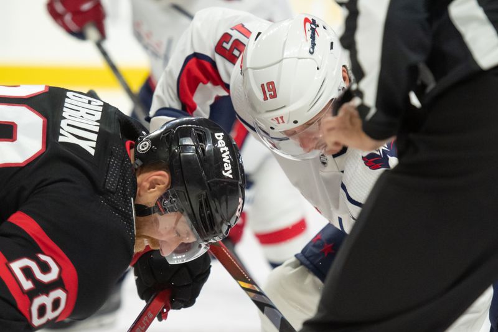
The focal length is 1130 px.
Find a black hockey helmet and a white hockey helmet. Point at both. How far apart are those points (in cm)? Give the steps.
Black hockey helmet: pixel (197, 179), depth ≈ 216.7 cm
White hockey helmet: pixel (291, 81), depth ≈ 224.7 cm
Offset across the image ≈ 26.9 cm
Depth offset = 224.7 - 216.7 = 8.0 cm
Total distance = √(offset across the image² + depth offset²) = √(26.9² + 8.0²) = 28.1 cm
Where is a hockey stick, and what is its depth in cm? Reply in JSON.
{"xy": [98, 42], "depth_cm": 358.2}
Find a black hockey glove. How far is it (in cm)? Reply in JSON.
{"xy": [171, 278], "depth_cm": 242.2}
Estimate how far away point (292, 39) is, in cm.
226.9
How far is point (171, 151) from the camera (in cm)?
217.7
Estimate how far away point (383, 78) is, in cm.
181.5
